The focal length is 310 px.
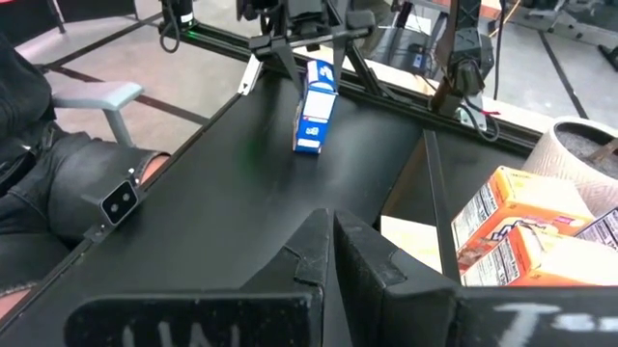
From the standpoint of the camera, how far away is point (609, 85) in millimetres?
2974

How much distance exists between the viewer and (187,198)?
412 mm

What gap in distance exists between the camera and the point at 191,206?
40.3cm

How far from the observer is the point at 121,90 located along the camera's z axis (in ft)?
2.366

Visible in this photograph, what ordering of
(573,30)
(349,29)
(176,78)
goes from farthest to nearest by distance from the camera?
(573,30) > (176,78) > (349,29)

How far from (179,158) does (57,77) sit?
2.006 m

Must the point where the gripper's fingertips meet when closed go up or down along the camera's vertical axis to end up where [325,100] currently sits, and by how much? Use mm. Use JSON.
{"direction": "up", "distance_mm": 119}

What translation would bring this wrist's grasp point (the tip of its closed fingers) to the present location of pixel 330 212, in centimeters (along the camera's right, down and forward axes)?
(2.1, 3.5, 32.0)

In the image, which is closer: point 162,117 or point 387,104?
point 387,104

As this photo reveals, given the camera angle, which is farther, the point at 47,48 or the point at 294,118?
the point at 47,48

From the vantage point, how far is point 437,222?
0.214 metres

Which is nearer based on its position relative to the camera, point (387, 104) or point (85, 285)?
point (85, 285)

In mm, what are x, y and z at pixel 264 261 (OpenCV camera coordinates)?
(-51, 104, 368)

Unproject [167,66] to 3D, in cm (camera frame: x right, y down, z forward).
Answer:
(-95.0, -72.2, 212.3)

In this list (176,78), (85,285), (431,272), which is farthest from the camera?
(176,78)

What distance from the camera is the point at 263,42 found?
17.90 inches

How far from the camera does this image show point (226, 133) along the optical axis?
510 millimetres

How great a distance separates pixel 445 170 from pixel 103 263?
50.4 cm

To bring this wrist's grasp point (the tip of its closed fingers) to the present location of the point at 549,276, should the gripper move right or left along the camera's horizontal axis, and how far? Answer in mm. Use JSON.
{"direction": "right", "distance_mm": 159}

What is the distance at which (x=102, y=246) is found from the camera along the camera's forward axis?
1.146ft

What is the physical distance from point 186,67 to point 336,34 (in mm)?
1991

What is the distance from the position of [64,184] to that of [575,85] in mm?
3824

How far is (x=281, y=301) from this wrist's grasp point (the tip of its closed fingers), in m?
0.075

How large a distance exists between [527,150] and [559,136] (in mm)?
179

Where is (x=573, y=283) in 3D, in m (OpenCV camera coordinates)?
(0.184, 0.077, 0.215)

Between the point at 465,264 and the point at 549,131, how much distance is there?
8.82 inches

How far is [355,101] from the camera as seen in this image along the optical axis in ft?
2.069
